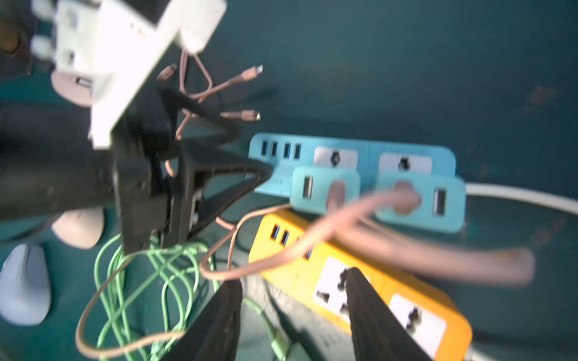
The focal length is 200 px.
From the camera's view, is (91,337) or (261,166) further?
(91,337)

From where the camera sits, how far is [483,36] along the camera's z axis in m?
0.165

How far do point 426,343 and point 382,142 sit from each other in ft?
0.460

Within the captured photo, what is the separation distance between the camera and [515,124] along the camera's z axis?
154mm

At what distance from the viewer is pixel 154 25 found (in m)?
0.091

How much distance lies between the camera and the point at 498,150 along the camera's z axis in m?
0.156

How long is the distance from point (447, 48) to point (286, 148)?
0.519ft

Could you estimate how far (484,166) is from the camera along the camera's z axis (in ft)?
0.518

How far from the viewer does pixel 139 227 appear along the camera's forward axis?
108 mm

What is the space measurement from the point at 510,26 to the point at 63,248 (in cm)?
58.2

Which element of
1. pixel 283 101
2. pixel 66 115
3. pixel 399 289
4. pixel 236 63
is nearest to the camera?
pixel 66 115

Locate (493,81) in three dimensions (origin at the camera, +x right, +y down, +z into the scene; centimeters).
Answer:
(16.3, -6.5, 16.0)

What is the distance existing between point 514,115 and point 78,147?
28.3 cm

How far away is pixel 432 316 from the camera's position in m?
0.136

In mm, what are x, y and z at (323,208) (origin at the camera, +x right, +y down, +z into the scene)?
(20, 21, 117)

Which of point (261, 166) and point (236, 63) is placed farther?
point (236, 63)

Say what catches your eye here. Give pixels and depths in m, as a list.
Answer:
- orange strip (460, 328): 0.132 m

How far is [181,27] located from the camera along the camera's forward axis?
96 mm
